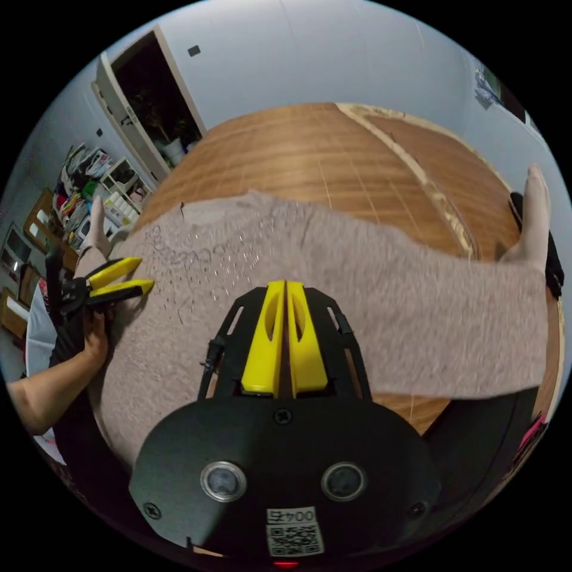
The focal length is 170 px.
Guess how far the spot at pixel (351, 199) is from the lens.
About 24.1 centimeters from the camera.
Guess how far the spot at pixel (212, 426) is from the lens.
About 4.1 centimeters from the camera.
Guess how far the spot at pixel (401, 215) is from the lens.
About 21.2 centimeters from the camera.
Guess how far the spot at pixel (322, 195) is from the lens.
About 25.5 centimeters from the camera.
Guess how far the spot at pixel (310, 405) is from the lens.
About 4.8 centimeters from the camera.
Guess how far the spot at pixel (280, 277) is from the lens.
About 20.6 centimeters from the camera.
